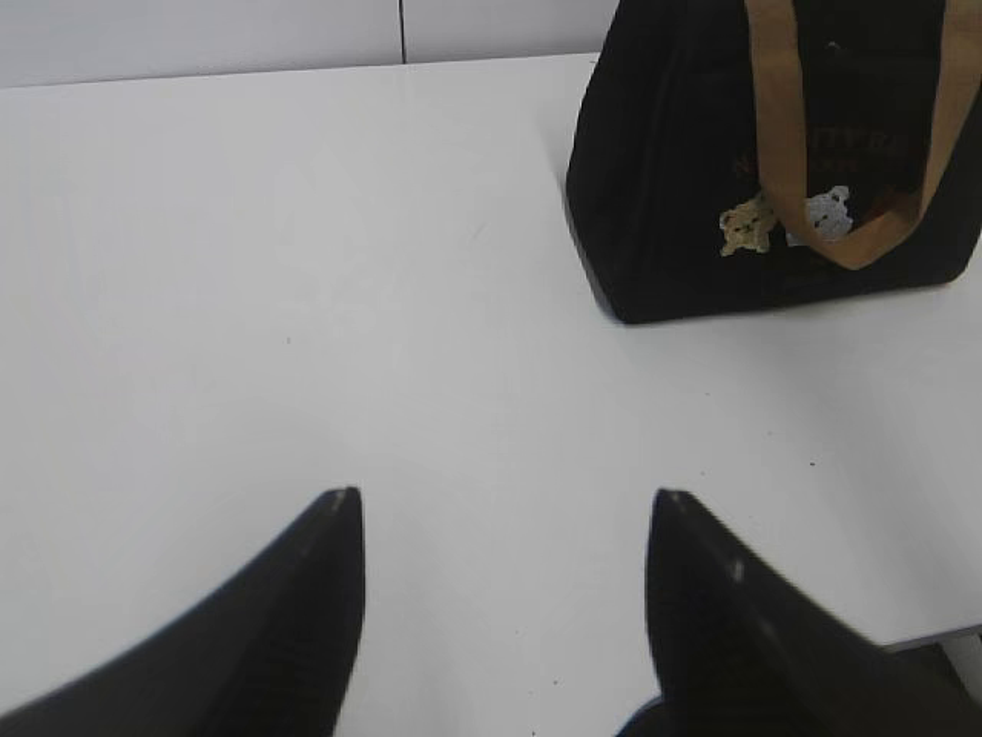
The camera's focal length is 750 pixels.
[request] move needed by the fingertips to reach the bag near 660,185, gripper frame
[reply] right 8.4 centimetres / up 1.2 centimetres / forward 30.6 centimetres
